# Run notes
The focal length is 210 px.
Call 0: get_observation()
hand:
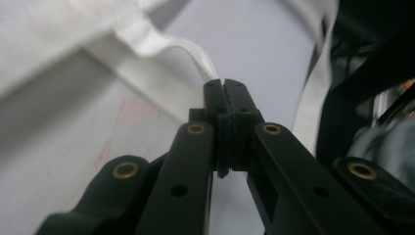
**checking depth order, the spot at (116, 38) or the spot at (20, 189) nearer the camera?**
the spot at (20, 189)

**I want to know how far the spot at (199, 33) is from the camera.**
about 6.4 inches

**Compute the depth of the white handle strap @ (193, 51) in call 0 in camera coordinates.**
about 5.1 inches

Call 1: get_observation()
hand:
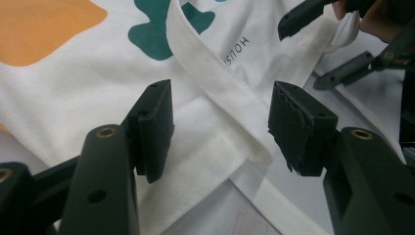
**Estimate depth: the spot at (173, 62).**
about 6.7 inches

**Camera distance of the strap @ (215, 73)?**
about 5.5 inches

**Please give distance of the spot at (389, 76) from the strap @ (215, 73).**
about 11.6 inches

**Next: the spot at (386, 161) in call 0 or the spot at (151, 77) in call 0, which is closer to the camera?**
the spot at (151, 77) in call 0

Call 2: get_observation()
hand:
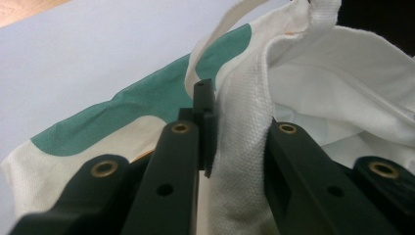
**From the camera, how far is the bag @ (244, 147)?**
about 3.4 inches

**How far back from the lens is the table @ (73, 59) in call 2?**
about 9.4 inches

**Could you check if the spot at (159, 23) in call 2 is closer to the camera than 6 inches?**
no

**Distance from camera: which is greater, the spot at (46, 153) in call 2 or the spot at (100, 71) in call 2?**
the spot at (100, 71) in call 2

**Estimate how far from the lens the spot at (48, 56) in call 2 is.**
about 9.2 inches

